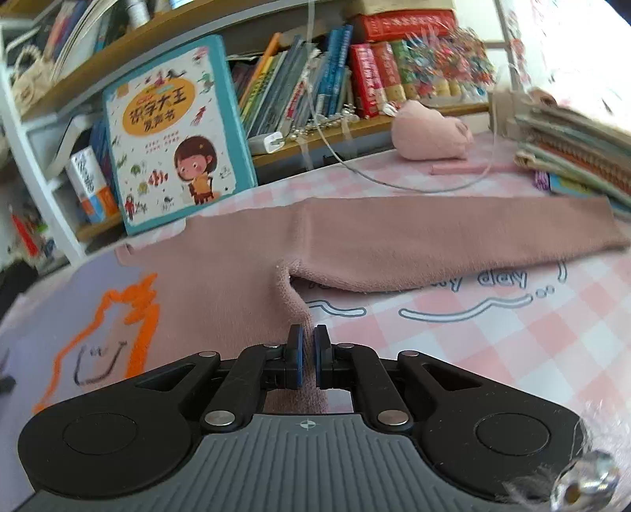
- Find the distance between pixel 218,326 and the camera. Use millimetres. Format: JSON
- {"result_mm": 194}
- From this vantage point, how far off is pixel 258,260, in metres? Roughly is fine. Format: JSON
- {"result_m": 0.24}
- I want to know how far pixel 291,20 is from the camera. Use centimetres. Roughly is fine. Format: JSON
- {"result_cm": 46}
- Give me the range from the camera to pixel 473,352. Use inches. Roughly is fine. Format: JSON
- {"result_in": 5}
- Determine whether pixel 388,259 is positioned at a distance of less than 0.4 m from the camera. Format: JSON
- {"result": true}
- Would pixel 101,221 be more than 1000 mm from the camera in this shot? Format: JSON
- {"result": false}
